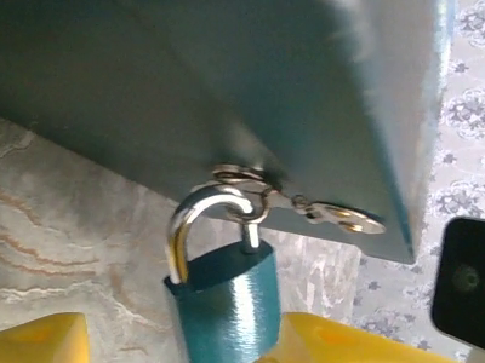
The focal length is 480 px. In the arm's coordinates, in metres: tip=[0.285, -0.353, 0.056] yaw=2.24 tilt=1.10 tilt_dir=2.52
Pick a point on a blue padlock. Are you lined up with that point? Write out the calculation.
Blue padlock: at (224, 305)
Going straight down, the gripper lands at: (34, 293)
Gap right in the picture ≈ 0.010 m
Gap up in the picture ≈ 0.004 m
Picture right, in the arm's axes = (cos(yaw), sin(yaw)) = (cos(2.24), sin(2.24)) = (-0.620, 0.784)
Picture up, in the arm's axes = (-sin(yaw), cos(yaw)) = (-0.784, -0.620)
Move = gap right × picture right + gap up × picture up = 0.010 × (-0.620, 0.784) + 0.004 × (-0.784, -0.620) = (-0.009, 0.005) m
Target = tip + move = (0.285, -0.353) + (-0.009, 0.005) = (0.276, -0.348) m
Distance to move = √((-0.009)² + 0.005²) = 0.010 m
Lined up (within 0.02 m)? 0.010 < 0.02, so yes
